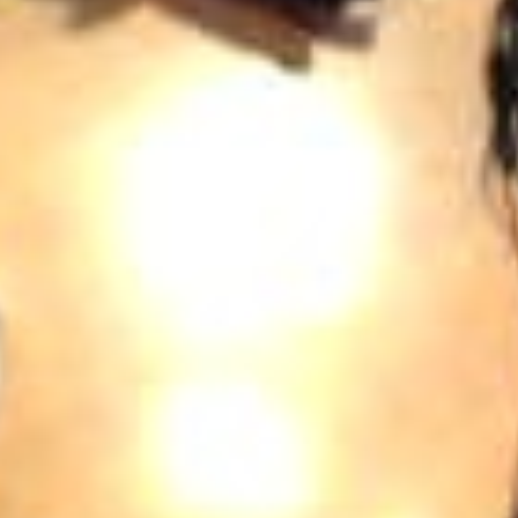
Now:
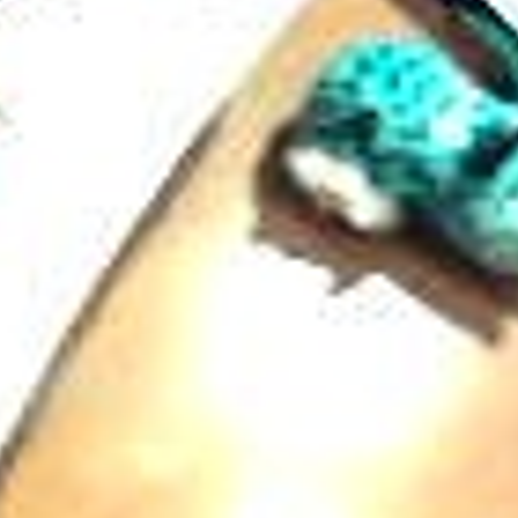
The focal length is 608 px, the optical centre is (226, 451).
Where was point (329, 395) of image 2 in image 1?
[96, 113]
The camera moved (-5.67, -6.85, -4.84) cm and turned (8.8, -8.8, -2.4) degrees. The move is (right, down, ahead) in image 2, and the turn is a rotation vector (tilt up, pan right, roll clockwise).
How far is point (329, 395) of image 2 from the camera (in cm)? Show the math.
In image 1: (96, 113)
Lens distortion: too large to triangulate
Estimated depth ≈ 26.7 cm
